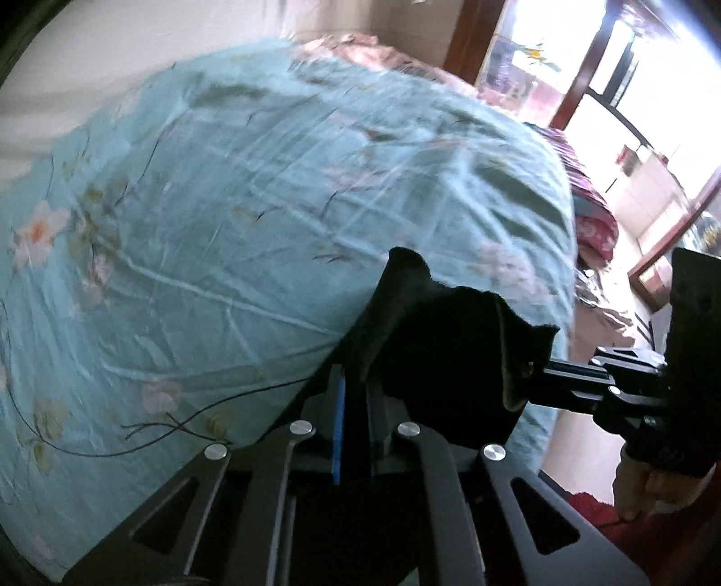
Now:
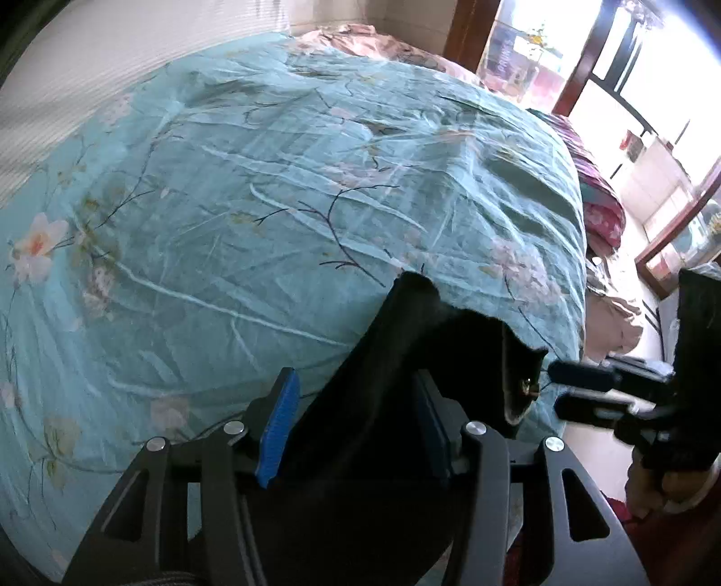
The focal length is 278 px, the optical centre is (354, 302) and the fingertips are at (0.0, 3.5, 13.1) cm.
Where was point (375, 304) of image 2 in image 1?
[366, 295]
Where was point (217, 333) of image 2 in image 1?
[212, 320]
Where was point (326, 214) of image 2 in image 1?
[322, 212]
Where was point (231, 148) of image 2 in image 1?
[234, 147]
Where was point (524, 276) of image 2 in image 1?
[511, 276]
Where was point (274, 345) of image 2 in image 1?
[267, 333]
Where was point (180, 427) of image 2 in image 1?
[170, 411]
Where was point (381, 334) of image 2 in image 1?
[370, 313]
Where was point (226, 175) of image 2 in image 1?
[228, 173]
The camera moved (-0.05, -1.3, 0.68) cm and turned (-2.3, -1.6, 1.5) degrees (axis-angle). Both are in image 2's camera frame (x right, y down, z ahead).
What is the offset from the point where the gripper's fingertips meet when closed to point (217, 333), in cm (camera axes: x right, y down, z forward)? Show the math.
Same point in image 1: (212, 320)
Lens distortion: small
Without the rotation = (212, 320) rotated by (2.3, 1.6, -1.5) degrees = (222, 312)
Shift in y = 312 - 333 = -21 px
Pixels from centre = 312 - 302 = 10 px
Depth = (focal length · move down - pixels from centre · move ahead) / shift = (278 · (-1.3) - 10 · 0.68) / (-21) = (-361.4 - 6.8) / (-21) = -368.2 / (-21) = 17.5 cm
Right of the camera ≈ -9.5 cm
Down from the camera ≈ 2.2 cm
Offset = (right, down, depth) - fingertips = (-9.5, 2.2, 17.5) - (0.0, 3.5, 13.1) = (-9.5, -1.3, 4.4) cm
Between the fingers? no
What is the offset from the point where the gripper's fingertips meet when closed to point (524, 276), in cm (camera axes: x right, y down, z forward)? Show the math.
Same point in image 1: (511, 276)
Lens distortion: significant, but it mostly cancels in the depth
Without the rotation = (511, 276) rotated by (2.3, 1.6, -1.5) degrees = (521, 260)
Shift in y = 260 - 276 = -16 px
Pixels from centre = 260 - 302 = -42 px
Depth = (focal length · move down - pixels from centre · move ahead) / shift = (278 · (-1.3) - (-42) · 0.68) / (-16) = (-361.4 - (-28.56)) / (-16) = -332.84 / (-16) = 20.8 cm
Right of the camera ≈ 14.7 cm
Down from the camera ≈ -2.3 cm
Offset = (right, down, depth) - fingertips = (14.7, -2.3, 20.8) - (0.0, 3.5, 13.1) = (14.7, -5.8, 7.7) cm
Between the fingers? no
